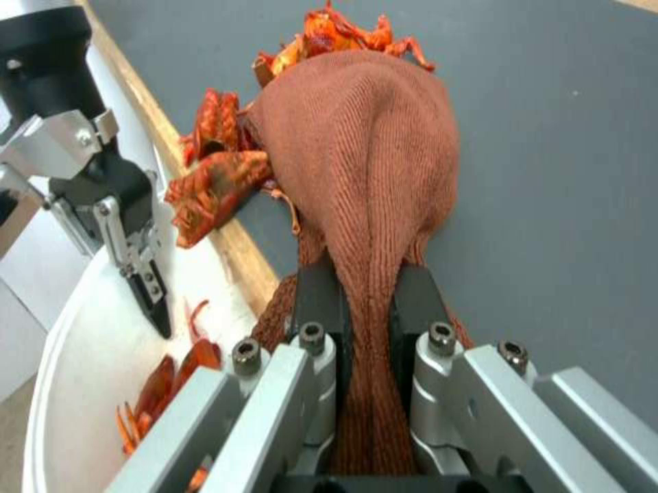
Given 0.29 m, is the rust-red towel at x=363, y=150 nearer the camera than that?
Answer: Yes
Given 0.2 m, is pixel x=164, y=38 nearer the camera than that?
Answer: No
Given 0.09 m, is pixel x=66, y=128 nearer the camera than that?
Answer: No
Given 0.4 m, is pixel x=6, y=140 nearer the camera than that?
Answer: Yes
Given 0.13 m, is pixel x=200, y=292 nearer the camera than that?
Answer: No
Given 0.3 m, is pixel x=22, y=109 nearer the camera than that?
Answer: Yes
